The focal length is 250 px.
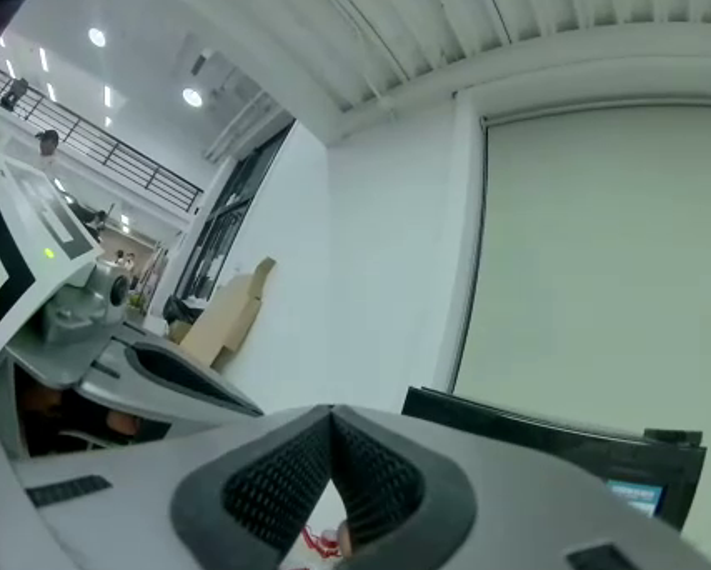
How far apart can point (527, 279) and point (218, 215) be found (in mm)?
5046

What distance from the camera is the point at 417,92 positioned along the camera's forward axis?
1.391 meters

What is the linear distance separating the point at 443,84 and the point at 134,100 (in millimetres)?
6592

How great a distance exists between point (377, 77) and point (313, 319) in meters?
1.734

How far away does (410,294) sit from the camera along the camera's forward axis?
1035 mm

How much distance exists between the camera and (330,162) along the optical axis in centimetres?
189.3

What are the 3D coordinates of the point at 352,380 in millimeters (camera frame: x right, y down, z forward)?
(-10, 408, 1038)

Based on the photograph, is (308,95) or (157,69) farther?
(157,69)

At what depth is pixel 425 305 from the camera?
37.80 inches

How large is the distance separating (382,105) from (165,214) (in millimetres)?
5686

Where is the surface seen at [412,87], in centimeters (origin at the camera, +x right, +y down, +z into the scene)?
(40.4, -131.1, 141.7)

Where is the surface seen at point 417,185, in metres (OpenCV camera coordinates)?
(0.324, -0.508, 1.241)

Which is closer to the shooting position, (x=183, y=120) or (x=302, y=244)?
(x=302, y=244)

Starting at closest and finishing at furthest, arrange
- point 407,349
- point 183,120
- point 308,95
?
point 407,349
point 308,95
point 183,120

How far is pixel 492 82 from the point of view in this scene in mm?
1108

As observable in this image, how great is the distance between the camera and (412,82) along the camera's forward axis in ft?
4.713

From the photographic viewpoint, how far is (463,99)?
122.9 centimetres

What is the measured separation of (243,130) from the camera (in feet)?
15.820

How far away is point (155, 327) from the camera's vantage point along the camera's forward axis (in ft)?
6.077

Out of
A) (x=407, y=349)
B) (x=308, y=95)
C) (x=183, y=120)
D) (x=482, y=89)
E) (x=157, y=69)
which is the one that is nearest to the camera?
(x=407, y=349)

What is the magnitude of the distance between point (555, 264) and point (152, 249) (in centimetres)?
740.5

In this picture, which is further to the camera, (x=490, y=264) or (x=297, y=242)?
(x=297, y=242)

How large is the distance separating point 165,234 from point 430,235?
6.735m
